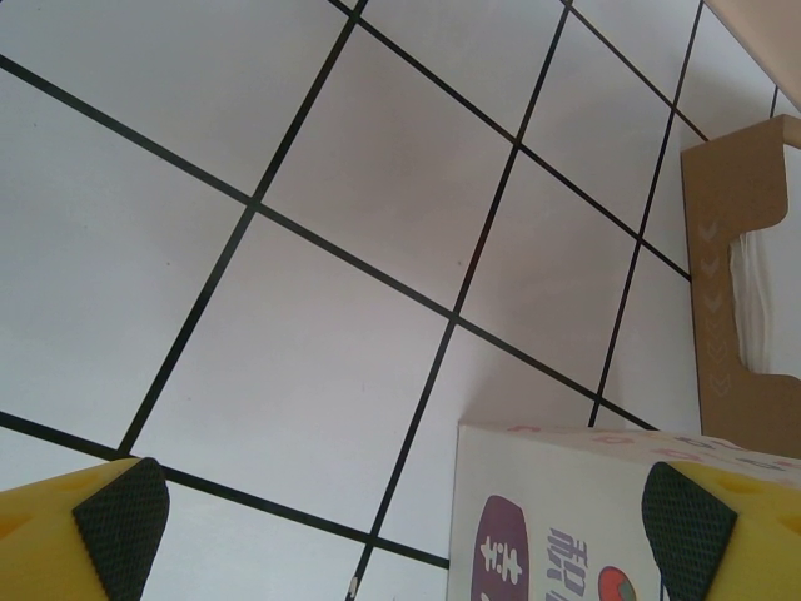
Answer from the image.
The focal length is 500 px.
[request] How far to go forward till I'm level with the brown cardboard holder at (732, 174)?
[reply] 22 centimetres
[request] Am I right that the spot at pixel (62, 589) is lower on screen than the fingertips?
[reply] yes
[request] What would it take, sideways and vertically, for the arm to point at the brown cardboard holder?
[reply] right: 19 centimetres / up: 1 centimetre
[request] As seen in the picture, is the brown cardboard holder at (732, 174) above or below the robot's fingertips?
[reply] above
